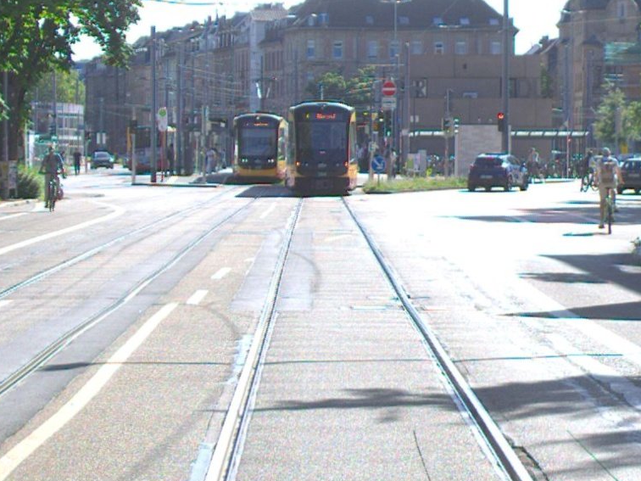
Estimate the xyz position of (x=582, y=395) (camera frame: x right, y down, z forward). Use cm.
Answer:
(162, 95, 1792)

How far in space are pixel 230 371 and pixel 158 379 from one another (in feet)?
3.05

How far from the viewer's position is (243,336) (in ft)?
78.1

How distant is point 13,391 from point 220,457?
435 cm

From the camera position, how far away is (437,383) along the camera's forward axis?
19.0 metres

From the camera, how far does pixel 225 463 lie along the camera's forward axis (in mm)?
14176

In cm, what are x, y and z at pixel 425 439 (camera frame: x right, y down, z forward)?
(55, 104, 1539)

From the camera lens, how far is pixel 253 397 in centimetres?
1806

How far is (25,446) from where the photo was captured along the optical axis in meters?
14.9

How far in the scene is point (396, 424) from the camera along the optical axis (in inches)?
634

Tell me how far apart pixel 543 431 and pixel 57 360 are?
6.20 metres

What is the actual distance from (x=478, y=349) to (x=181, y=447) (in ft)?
24.7

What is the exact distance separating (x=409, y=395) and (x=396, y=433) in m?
2.34

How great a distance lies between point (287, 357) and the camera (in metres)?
21.5

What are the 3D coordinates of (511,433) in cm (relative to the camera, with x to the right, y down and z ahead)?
(105, 105, 1590)

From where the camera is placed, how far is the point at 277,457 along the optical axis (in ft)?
47.6

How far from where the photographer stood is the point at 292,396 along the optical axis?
59.1 feet

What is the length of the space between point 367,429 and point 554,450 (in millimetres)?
1372
